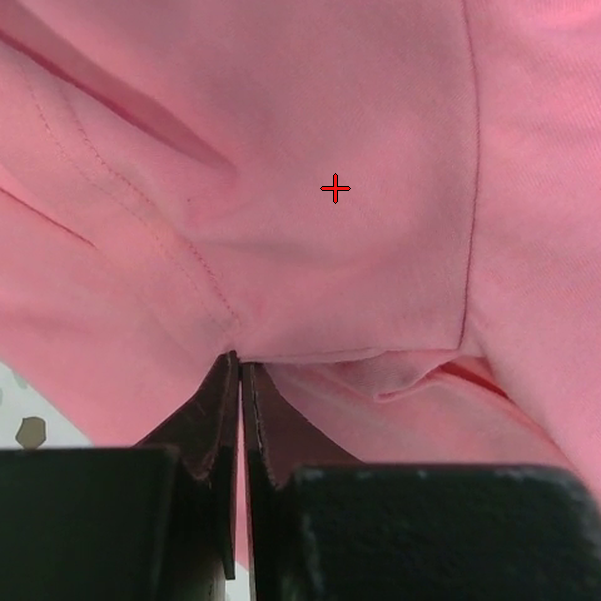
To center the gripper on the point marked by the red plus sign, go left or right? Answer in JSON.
{"estimate": "right"}
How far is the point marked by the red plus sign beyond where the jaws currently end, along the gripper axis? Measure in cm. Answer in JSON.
{"estimate_cm": 1.7}
